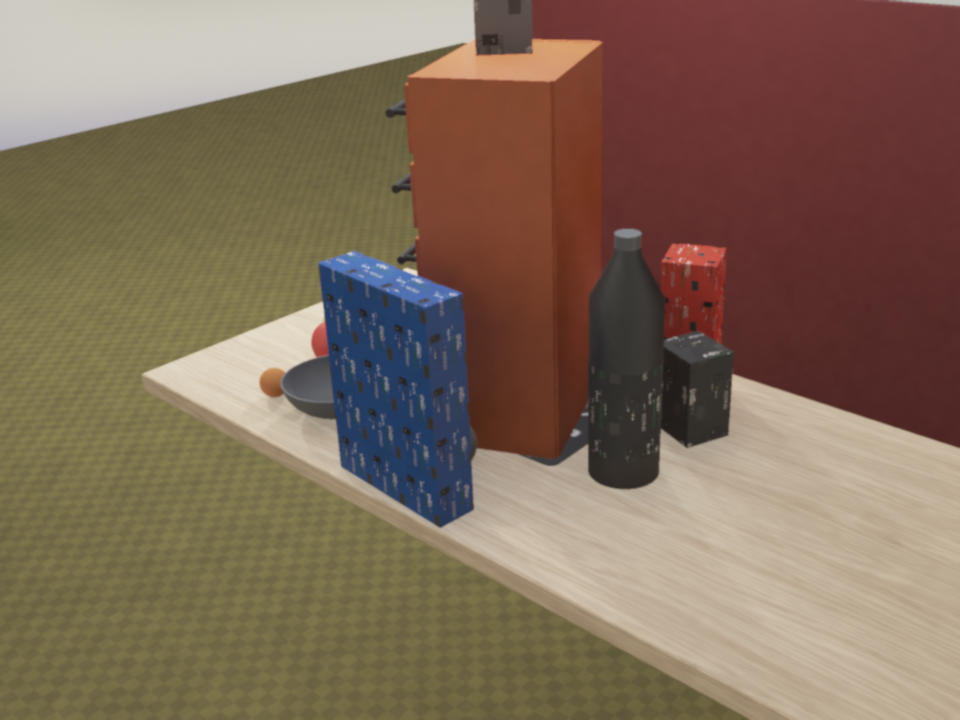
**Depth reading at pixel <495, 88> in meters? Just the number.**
1.23

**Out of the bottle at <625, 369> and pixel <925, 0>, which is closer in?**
bottle at <625, 369>

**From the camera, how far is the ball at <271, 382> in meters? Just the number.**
1.58

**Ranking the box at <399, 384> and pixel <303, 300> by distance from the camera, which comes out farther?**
pixel <303, 300>

